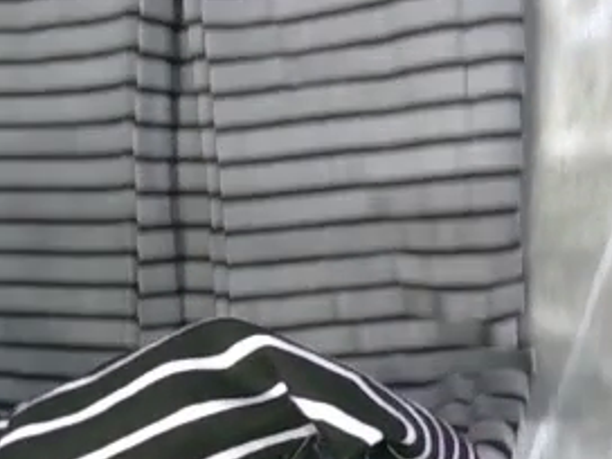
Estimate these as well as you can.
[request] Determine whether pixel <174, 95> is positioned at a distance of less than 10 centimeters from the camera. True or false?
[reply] false
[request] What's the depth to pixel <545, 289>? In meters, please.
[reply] 0.236 meters
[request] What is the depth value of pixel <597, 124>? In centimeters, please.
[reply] 23.2 centimeters
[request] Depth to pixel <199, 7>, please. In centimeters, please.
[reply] 26.7 centimeters
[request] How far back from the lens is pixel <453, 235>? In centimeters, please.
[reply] 24.3 centimeters
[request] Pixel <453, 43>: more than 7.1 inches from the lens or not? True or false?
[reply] true
